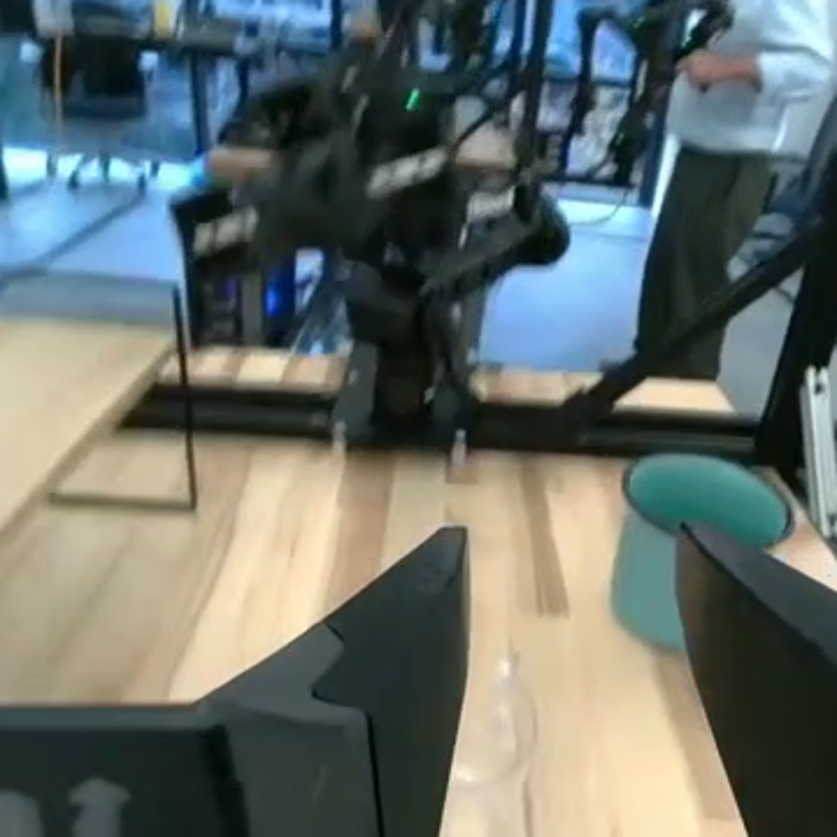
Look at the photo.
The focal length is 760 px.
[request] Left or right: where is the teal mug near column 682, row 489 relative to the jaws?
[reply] Measured against the claw, the teal mug near column 682, row 489 lies right.
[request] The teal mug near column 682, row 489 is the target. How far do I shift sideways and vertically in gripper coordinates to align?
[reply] The in-plane displacement from the gripper axis to the teal mug near column 682, row 489 amounts to 0.116 meters right and 0.167 meters down.
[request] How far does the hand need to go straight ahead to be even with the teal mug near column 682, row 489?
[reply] In the gripper's forward direction, the gap from the tips to the teal mug near column 682, row 489 measures 0.386 meters.
